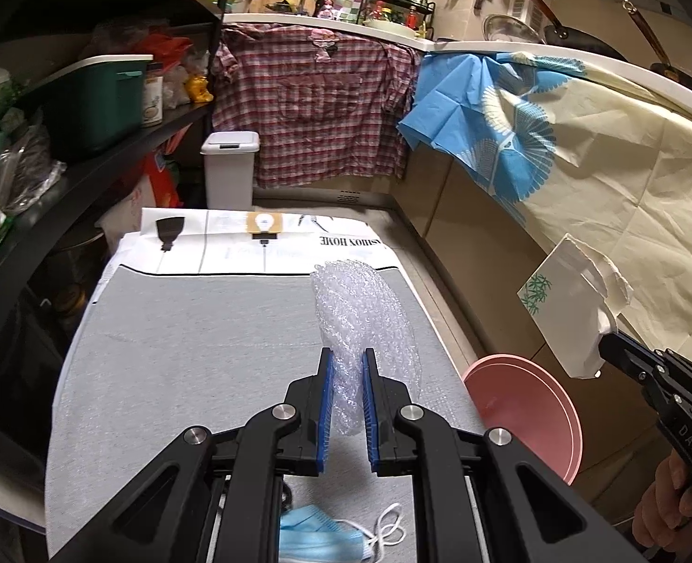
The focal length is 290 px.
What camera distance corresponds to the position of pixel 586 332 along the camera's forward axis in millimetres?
141

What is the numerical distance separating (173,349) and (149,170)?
1.900ft

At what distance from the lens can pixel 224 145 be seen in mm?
789

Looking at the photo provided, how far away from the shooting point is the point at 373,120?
3.370 feet

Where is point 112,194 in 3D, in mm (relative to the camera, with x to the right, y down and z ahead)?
(-481, -180, 429)

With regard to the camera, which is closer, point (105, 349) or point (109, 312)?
point (105, 349)

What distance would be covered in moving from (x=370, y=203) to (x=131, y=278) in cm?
117.3

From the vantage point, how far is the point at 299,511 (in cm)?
17.1

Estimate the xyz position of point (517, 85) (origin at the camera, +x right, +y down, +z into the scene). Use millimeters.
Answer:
(414, -478, 486)

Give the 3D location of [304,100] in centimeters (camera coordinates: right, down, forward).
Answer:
(-15.9, -68.7, 92.9)

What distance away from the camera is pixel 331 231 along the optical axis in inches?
19.04

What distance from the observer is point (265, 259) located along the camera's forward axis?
1.375ft

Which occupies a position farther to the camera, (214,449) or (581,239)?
(581,239)

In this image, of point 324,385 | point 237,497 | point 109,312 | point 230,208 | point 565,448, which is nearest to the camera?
point 237,497

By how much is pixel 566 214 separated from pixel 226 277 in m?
0.574

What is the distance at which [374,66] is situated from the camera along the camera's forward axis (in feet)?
2.903

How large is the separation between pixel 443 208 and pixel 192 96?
98.0cm

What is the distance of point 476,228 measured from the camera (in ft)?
2.450

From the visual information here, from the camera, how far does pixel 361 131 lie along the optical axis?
105.9 cm

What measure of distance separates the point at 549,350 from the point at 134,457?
2.304 ft

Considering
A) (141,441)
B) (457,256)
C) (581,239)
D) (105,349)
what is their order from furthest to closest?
(457,256), (581,239), (105,349), (141,441)

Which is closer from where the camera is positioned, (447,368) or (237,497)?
(237,497)

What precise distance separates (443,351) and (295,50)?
1.077 metres
